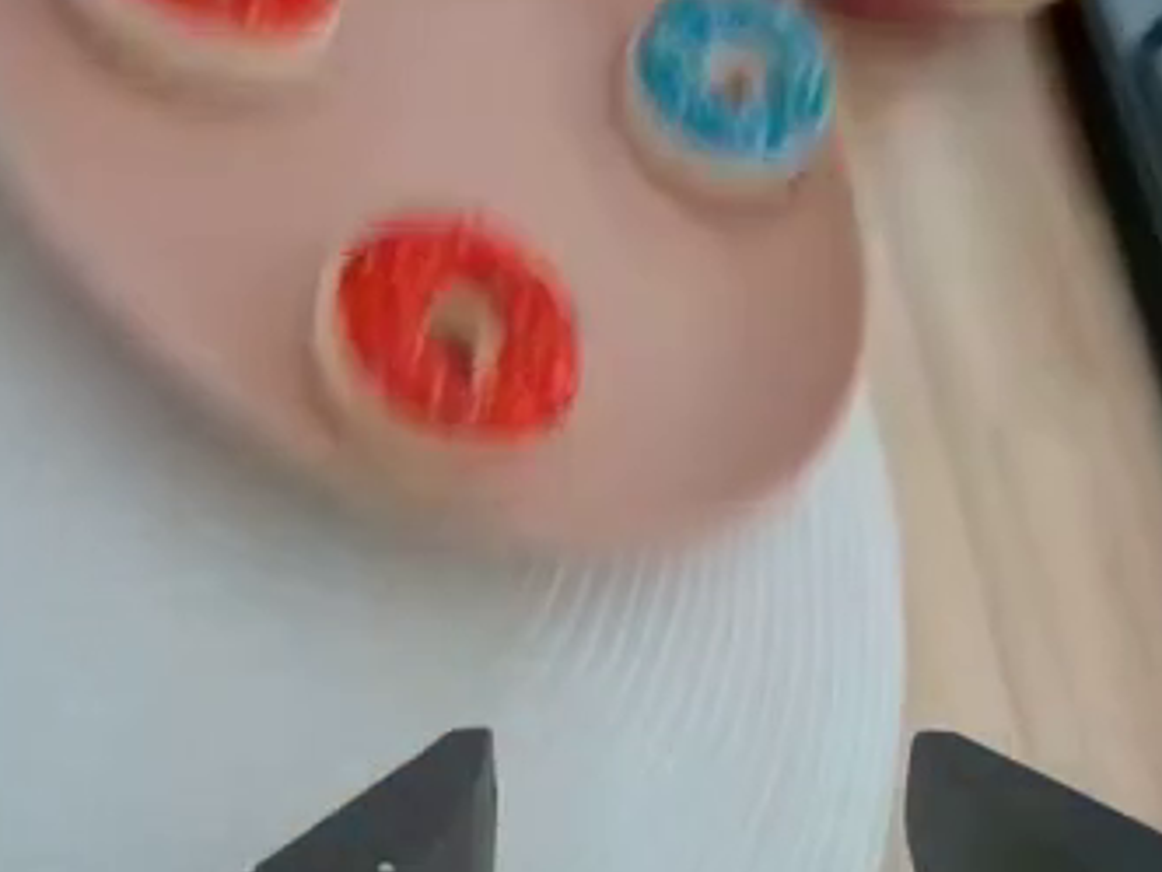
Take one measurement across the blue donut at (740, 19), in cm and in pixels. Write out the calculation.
True size ≈ 4.5 cm
Edges: (631, 77), (827, 77)
Size in pixels = 827 − 631 = 196 px
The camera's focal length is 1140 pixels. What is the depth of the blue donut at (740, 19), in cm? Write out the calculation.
Depth = focal length × true size ÷ size in pixels = 1140 × 4.5 ÷ 196 = 26.2 cm
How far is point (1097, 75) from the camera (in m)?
0.419
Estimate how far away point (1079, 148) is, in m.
0.419
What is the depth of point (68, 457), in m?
0.172
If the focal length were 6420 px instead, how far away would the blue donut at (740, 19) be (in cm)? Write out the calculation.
Depth = focal length × true size ÷ size in pixels = 6420 × 4.5 ÷ 196 = 147.4 cm
